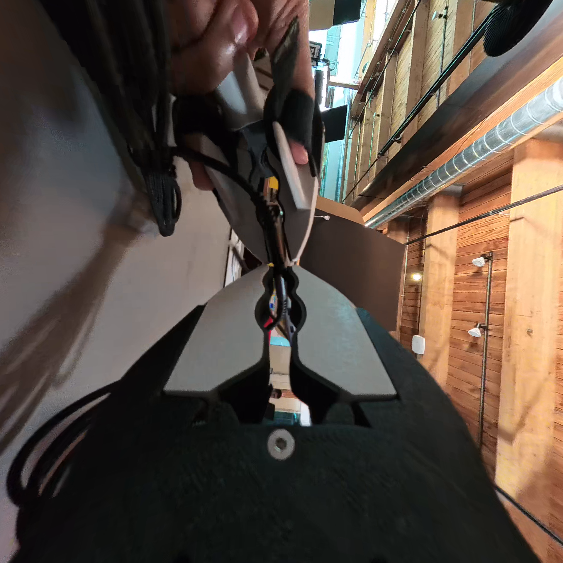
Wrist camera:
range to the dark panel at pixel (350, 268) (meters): 0.61
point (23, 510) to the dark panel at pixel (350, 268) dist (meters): 0.60
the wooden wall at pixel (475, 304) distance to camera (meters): 3.02
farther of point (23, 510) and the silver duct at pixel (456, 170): silver duct at pixel (456, 170)
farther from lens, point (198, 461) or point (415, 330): point (415, 330)
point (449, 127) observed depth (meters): 2.68
